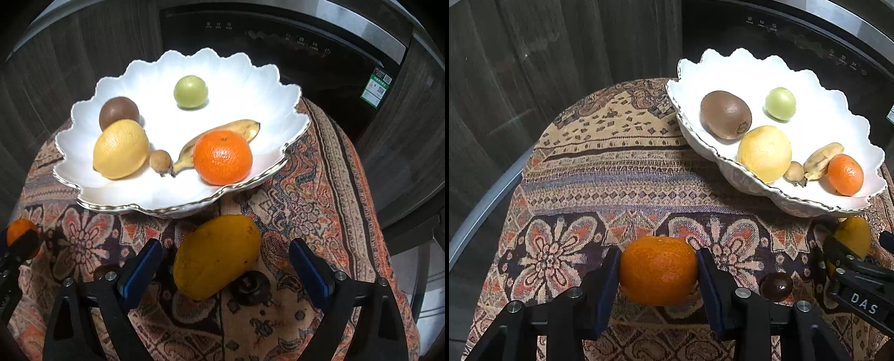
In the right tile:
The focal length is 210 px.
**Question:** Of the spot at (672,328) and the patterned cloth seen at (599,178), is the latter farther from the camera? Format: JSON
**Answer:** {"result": true}

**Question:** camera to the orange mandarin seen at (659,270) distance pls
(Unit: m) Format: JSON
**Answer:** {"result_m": 0.095}

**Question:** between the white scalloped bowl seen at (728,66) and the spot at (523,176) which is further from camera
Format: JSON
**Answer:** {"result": "white scalloped bowl seen at (728,66)"}

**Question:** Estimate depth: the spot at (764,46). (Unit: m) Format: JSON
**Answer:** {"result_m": 0.378}

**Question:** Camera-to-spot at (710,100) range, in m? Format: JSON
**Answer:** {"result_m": 0.220}

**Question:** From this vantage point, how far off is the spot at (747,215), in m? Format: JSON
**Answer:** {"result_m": 0.195}

